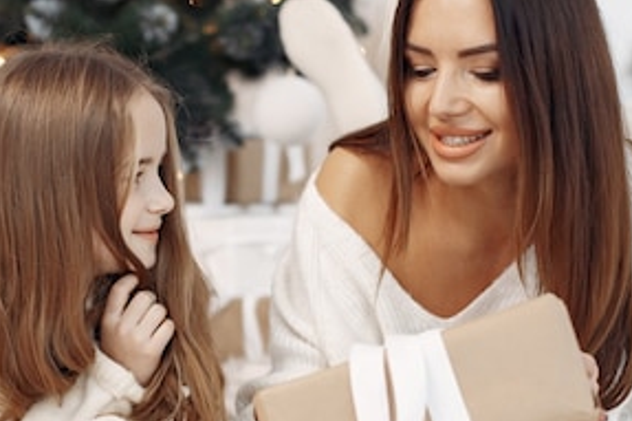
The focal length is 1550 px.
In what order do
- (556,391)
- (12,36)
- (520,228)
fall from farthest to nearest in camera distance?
1. (12,36)
2. (520,228)
3. (556,391)

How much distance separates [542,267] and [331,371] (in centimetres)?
32

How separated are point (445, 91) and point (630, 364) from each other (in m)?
0.34

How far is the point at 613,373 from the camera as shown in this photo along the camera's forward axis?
4.96 feet

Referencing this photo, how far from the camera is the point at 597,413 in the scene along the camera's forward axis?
1.25 metres

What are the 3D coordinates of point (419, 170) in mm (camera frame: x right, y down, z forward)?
(103, -39, 1541)

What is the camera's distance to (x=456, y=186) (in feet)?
4.95

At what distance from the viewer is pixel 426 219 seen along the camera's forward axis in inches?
62.0

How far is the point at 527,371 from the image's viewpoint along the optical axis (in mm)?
1230

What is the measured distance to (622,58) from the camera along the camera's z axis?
10.1ft

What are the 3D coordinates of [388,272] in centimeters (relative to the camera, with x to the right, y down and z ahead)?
(7, 6, 158)

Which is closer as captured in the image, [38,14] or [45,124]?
[45,124]

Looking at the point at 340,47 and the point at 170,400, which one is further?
the point at 340,47

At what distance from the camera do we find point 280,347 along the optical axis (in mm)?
1613

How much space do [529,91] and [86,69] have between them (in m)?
0.47

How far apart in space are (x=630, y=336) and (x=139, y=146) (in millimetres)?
521

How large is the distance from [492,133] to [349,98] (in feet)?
3.11

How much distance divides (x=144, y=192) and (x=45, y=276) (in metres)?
0.13

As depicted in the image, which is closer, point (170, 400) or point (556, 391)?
point (556, 391)

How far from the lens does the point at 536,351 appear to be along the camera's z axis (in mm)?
1233

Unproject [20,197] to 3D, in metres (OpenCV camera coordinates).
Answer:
(-0.30, -0.01, 1.56)

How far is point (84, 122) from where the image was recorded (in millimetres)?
1547

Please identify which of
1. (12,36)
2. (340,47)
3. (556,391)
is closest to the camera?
(556,391)
